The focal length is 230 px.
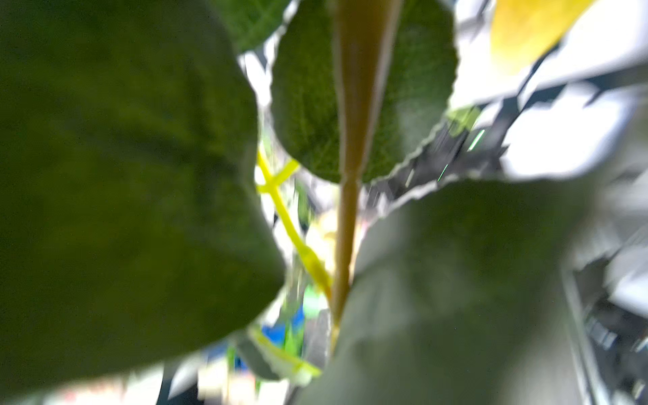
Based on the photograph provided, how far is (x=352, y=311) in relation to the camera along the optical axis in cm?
7.9

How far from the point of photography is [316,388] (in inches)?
2.53

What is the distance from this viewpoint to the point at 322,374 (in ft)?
0.22

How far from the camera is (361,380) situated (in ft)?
0.21

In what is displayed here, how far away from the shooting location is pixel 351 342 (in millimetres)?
74
